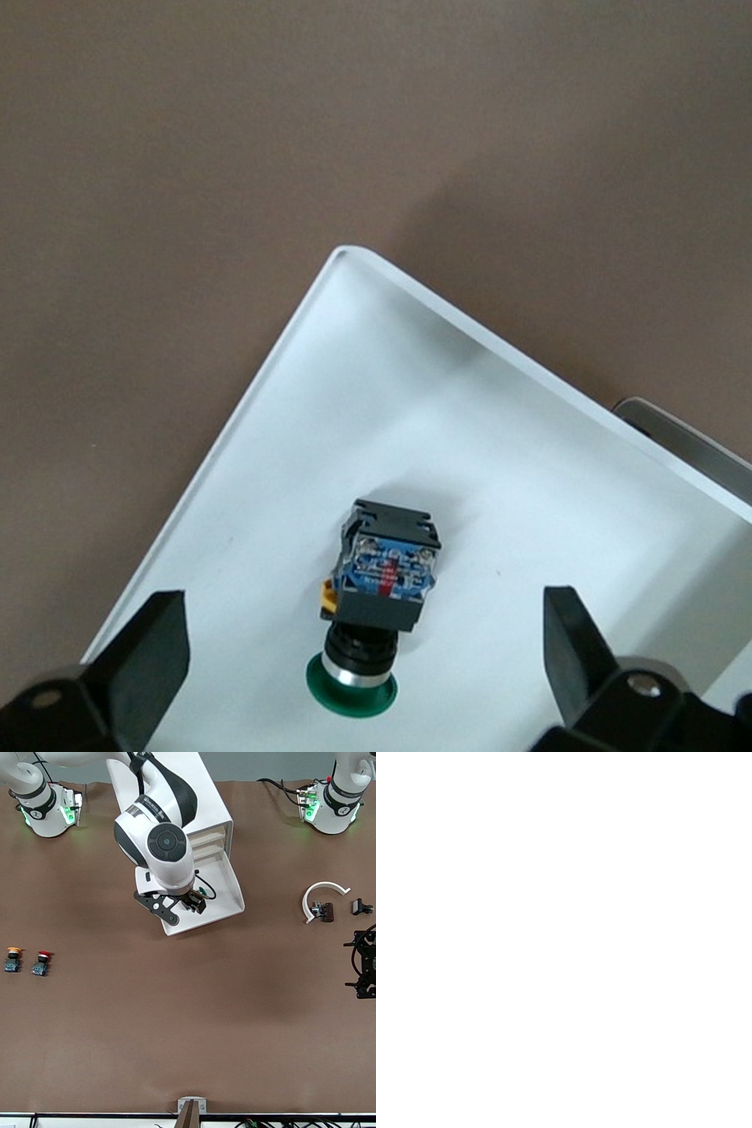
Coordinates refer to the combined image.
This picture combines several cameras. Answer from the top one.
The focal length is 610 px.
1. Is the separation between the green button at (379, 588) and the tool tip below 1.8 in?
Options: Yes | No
No
